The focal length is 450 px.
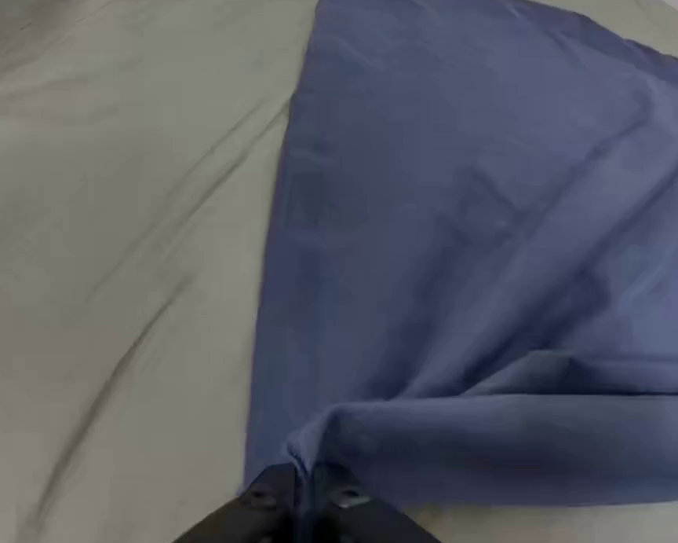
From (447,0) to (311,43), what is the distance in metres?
0.18

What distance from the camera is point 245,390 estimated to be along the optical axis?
0.14m

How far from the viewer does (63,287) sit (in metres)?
0.15

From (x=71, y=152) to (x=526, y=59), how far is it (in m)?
0.33

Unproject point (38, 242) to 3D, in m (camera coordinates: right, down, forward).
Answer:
(-0.125, -0.013, 0.158)

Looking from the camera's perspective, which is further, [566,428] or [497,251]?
[497,251]

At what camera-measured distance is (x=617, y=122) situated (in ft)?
0.94

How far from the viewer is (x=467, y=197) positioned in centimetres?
20.9

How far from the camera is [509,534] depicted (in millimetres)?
135

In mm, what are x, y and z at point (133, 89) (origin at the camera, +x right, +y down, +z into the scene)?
(-114, -103, 220)

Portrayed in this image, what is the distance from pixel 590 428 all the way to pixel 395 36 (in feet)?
0.90

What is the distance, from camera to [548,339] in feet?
0.57

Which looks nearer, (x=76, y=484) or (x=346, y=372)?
(x=76, y=484)

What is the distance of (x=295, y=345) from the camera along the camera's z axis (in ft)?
0.52

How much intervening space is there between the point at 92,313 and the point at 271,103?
0.470 feet

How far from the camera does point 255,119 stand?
217 millimetres

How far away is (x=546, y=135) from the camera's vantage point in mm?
255

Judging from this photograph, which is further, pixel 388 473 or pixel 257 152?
pixel 257 152

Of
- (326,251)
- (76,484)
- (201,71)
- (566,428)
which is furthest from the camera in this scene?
(201,71)

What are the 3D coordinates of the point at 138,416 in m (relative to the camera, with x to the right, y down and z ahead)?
(-0.065, 0.047, 0.131)

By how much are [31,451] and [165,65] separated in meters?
0.22

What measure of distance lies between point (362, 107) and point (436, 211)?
0.259ft

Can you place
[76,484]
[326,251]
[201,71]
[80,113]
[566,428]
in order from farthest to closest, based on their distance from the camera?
1. [201,71]
2. [80,113]
3. [326,251]
4. [566,428]
5. [76,484]
